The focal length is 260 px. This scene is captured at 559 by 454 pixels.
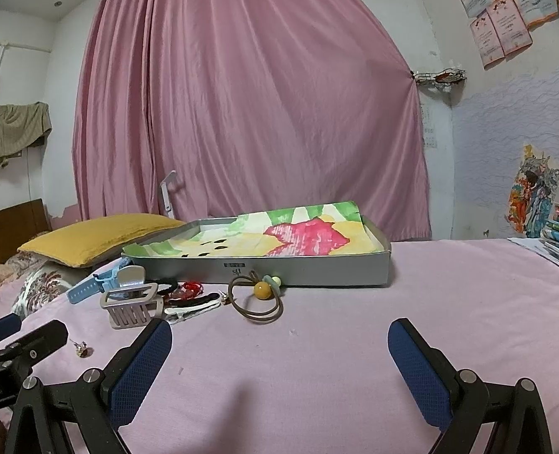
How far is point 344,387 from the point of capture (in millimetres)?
130

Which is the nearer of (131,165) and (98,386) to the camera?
(98,386)

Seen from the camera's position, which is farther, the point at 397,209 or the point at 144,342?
the point at 397,209

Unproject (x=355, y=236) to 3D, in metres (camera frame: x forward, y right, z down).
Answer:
(0.406, 0.124, 0.015)

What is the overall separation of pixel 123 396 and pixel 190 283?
0.764ft

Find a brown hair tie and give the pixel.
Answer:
(256, 302)

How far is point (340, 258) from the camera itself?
244 mm

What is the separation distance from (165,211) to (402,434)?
5.328ft

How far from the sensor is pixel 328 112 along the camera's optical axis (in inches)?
49.35

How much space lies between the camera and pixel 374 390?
0.124 metres

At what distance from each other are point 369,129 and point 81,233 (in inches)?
53.66

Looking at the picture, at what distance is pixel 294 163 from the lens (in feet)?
4.439

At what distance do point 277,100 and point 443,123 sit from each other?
3.248 feet

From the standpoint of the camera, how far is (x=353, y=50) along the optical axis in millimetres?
1149

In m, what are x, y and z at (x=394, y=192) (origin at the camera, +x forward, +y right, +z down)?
(1.311, 0.632, -0.201)

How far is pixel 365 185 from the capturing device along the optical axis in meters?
1.338

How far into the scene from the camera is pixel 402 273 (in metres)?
0.282

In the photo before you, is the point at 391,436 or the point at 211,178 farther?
the point at 211,178
